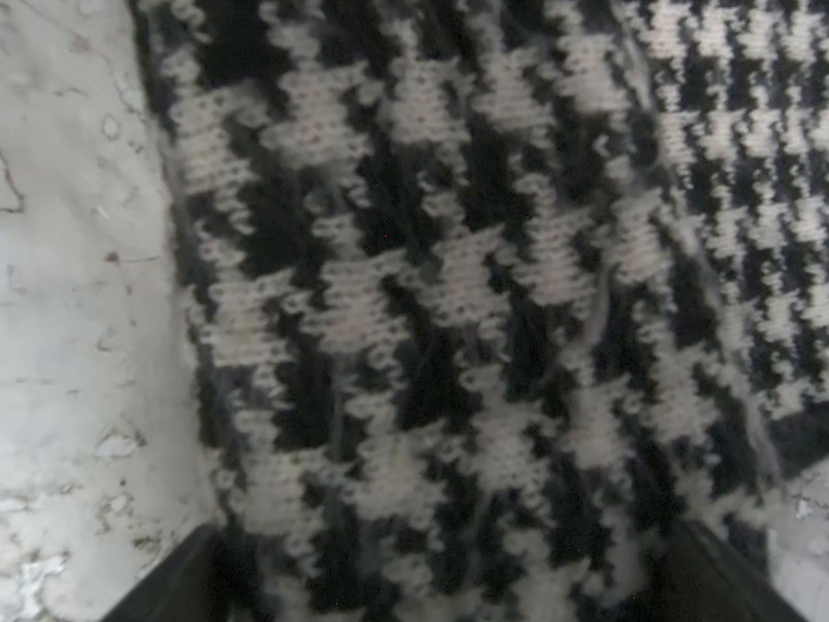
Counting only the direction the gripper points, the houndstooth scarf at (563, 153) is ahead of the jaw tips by 3.2 cm.
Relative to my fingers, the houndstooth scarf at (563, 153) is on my right.
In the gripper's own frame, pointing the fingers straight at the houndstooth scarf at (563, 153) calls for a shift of 2.3 cm right and 6.2 cm up.
